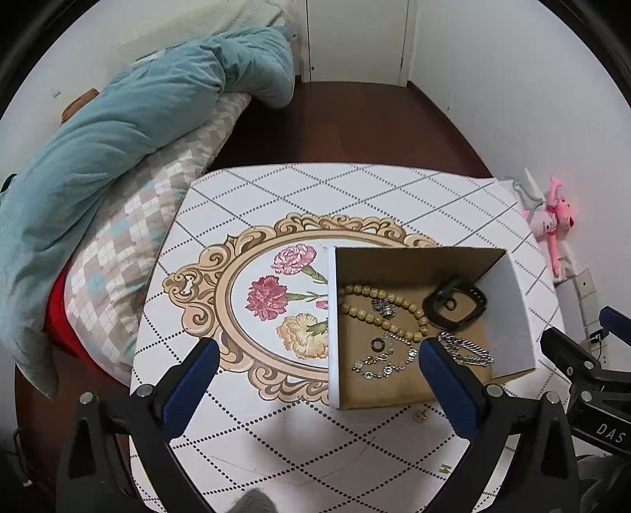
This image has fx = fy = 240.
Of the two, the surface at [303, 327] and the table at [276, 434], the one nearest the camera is the table at [276, 434].
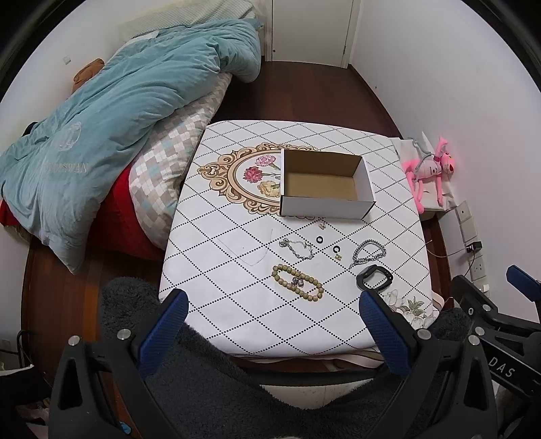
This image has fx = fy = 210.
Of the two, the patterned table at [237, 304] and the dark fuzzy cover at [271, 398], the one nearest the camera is the dark fuzzy cover.
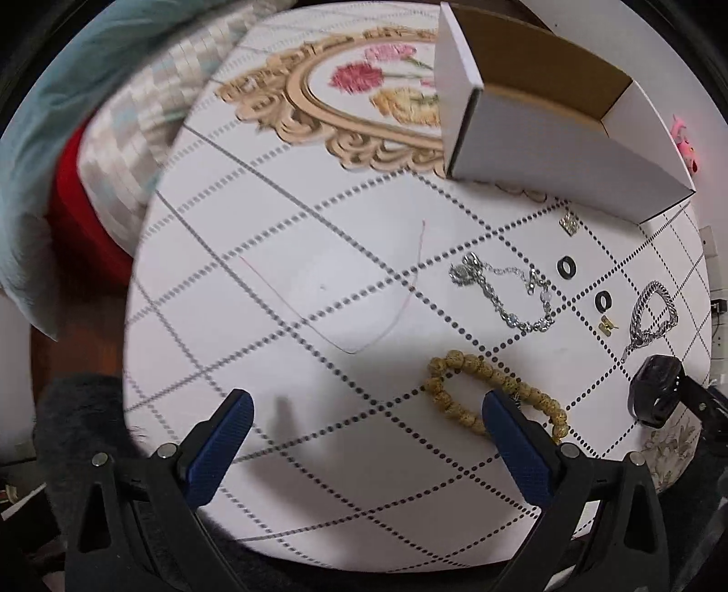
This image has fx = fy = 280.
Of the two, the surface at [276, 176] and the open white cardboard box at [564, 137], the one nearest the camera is the open white cardboard box at [564, 137].
